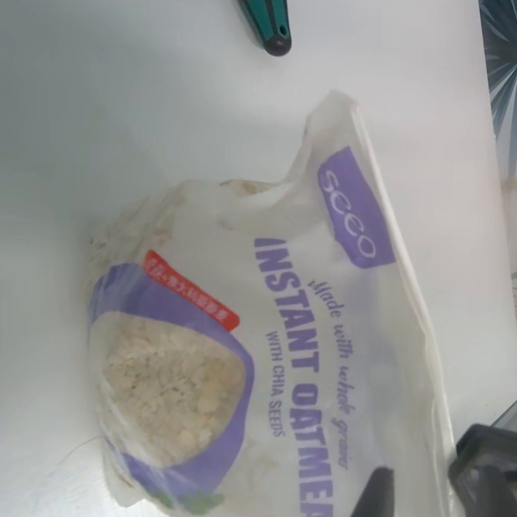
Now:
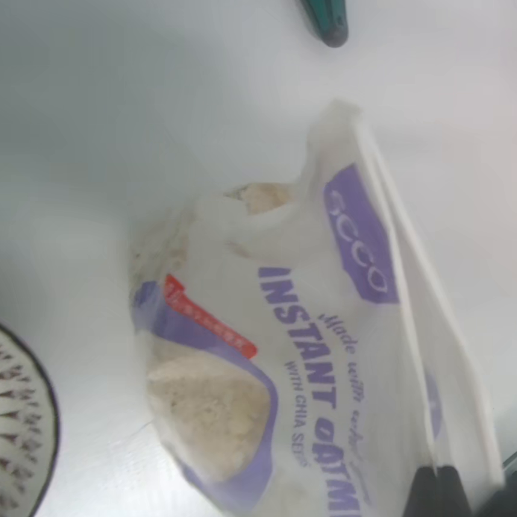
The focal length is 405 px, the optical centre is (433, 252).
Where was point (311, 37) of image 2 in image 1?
[254, 46]
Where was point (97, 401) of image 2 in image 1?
[28, 424]
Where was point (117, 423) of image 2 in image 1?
[52, 447]
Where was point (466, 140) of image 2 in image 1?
[409, 149]
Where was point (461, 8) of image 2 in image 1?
[400, 23]
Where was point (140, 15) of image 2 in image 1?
[70, 17]
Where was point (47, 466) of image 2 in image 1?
out of view
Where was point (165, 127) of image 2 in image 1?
[100, 133]
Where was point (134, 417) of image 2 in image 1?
[72, 440]
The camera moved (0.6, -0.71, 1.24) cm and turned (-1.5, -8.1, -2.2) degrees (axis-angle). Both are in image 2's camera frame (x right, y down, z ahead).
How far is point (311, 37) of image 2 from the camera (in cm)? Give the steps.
Same point in image 1: (254, 46)
Lens distortion: small, but non-square pixels can throw off triangulation
Depth ≈ 29.5 cm
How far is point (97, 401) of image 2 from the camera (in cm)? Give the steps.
Same point in image 1: (28, 424)
Lens distortion: small, but non-square pixels can throw off triangulation
Depth ≈ 20.6 cm
